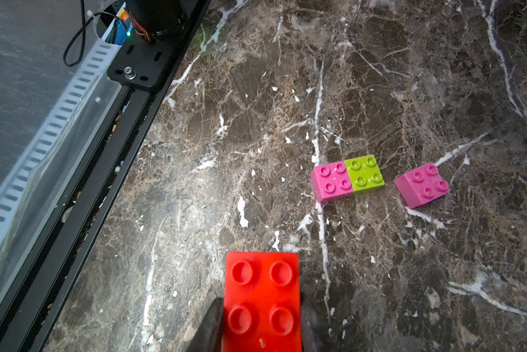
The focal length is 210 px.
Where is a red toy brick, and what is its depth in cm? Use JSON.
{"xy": [260, 340], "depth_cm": 7.8}
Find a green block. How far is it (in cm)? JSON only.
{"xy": [366, 177], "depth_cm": 20.2}
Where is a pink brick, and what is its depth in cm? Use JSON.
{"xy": [421, 185], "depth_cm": 19.8}
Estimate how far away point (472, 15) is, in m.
0.283
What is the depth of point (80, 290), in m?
0.200
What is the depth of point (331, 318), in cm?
18.7
